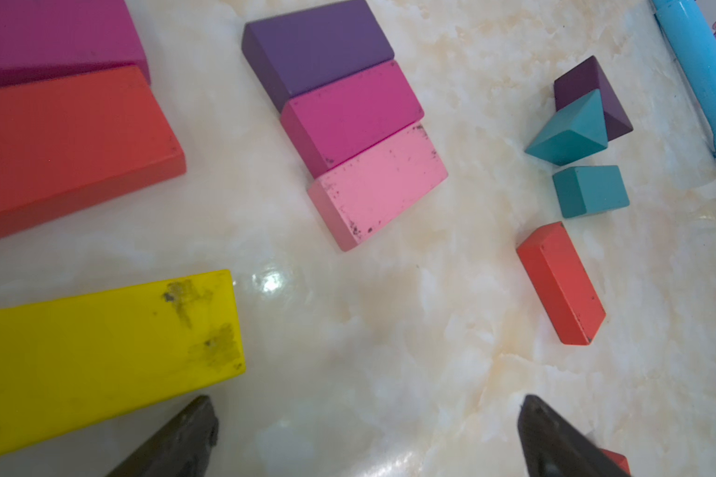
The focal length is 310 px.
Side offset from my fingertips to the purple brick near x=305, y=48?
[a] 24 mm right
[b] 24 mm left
[b]
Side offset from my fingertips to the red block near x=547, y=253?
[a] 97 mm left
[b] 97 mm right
[b]
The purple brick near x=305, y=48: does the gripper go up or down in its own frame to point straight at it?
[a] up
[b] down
[a]
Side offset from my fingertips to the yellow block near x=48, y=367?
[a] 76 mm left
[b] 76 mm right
[a]
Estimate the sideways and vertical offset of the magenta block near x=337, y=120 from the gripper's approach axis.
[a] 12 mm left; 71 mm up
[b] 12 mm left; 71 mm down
[a]
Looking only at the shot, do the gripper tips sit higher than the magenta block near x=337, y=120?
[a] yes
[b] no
[b]
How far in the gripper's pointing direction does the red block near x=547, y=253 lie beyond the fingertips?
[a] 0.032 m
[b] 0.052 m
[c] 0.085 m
[c]
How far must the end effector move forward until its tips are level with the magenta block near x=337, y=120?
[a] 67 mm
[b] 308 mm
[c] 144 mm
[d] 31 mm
[a]
